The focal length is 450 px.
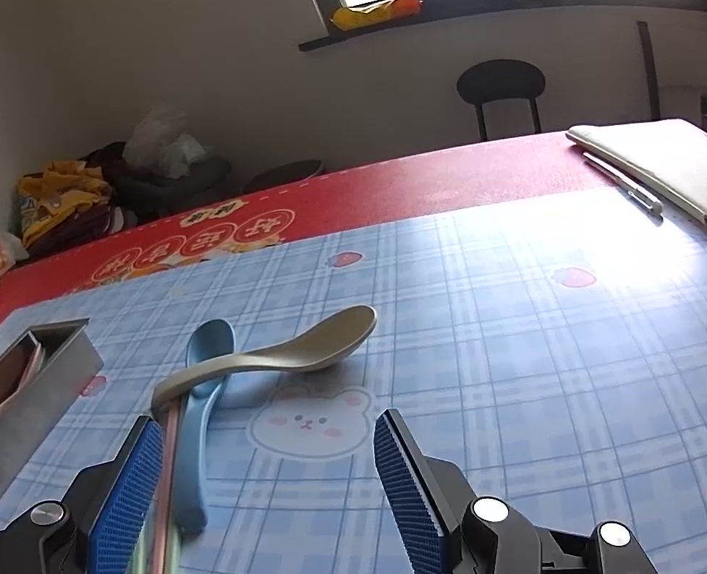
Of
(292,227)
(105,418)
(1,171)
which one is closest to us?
(105,418)

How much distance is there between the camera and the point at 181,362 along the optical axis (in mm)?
292

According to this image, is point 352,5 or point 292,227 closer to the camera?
point 292,227

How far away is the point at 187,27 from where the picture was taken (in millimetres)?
1103

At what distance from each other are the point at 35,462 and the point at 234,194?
1.168 meters

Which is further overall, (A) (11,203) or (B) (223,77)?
(B) (223,77)

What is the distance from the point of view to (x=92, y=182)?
0.965 m

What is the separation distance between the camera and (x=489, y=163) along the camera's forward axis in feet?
1.583

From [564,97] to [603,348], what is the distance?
119.1 cm

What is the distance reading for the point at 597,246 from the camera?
0.946 feet

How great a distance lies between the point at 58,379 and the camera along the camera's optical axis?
0.264 m

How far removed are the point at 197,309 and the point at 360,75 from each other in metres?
1.023

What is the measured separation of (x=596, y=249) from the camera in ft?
0.932

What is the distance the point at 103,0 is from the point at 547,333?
151.5 centimetres

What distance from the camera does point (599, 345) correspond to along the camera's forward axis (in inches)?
8.28

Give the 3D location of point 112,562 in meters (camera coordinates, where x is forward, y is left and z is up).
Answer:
(0.067, 0.046, -0.055)

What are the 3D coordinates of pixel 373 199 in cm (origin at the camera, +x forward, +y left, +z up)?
(46.8, -2.2, 9.2)
